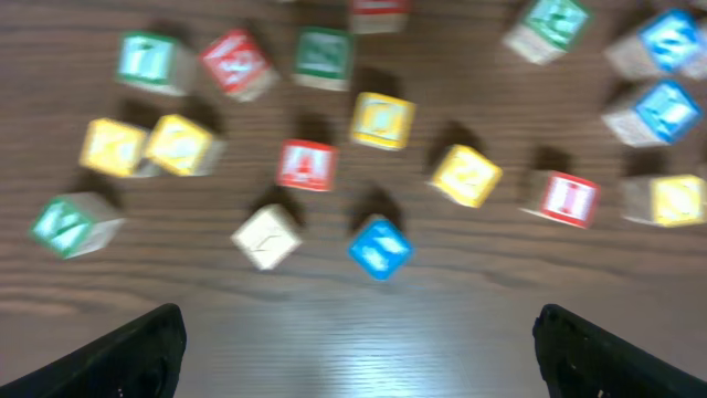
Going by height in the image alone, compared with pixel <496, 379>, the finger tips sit higher.
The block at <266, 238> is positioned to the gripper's left.
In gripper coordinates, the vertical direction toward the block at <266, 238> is down.
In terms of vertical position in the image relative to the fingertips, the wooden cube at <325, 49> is further up.
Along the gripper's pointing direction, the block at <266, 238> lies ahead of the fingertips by 122 millimeters.
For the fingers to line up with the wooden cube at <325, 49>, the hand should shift 19 millimeters to the left.
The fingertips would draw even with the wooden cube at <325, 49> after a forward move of 166 millimeters.
